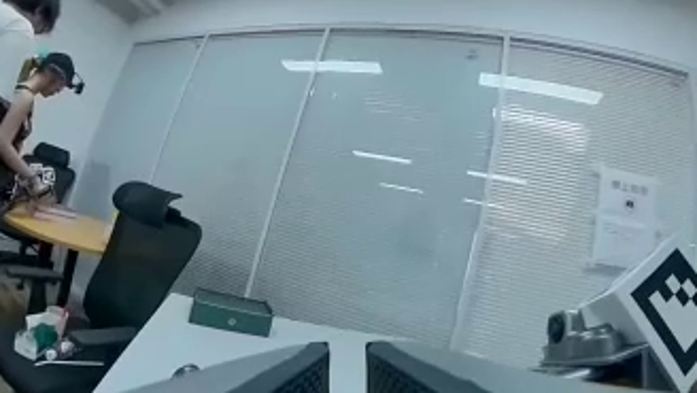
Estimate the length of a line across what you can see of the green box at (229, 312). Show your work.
Physical size ≈ 22.8 cm
Edge pixels: (191, 305), (271, 320)
Apparent size = √((271 - 191)² + (320 - 305)²) = 81 px
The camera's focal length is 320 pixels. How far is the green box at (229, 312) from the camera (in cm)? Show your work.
Distance from the camera = focal length × physical size / apparent size = 320 × 22.8 / 81 = 90.1 cm
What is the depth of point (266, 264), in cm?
162.8
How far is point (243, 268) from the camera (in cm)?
166.3
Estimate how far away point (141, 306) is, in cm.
103.0
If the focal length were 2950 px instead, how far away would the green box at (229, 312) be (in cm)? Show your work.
Distance from the camera = focal length × physical size / apparent size = 2950 × 22.8 / 81 = 830.4 cm
